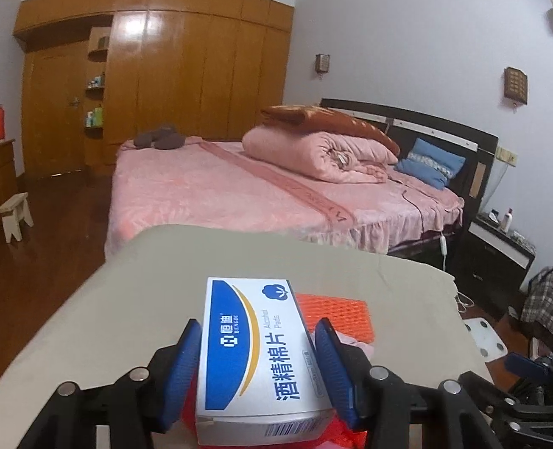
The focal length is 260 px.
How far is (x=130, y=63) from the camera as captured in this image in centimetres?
216.9

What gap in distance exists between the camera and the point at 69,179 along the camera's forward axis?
2391 millimetres

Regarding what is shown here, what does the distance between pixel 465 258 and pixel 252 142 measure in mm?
1456

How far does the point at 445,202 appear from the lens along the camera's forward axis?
1345 millimetres

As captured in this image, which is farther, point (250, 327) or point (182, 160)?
point (182, 160)

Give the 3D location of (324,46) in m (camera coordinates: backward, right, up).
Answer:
(-2.542, 0.603, 2.139)

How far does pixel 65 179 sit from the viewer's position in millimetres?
2381

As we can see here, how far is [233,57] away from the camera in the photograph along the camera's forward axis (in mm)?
2757

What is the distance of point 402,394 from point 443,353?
28.6 cm

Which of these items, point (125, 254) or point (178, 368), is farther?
point (125, 254)

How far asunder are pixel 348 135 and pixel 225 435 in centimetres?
127.2

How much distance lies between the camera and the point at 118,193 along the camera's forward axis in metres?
0.763

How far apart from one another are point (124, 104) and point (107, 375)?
3078 millimetres

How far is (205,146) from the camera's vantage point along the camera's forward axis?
173.4 cm

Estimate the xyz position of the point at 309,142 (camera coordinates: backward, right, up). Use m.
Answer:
(-1.089, 0.147, 0.359)

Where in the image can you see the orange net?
(338, 311)

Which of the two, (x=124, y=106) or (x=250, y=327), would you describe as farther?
(x=124, y=106)

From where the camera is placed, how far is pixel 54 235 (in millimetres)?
1311
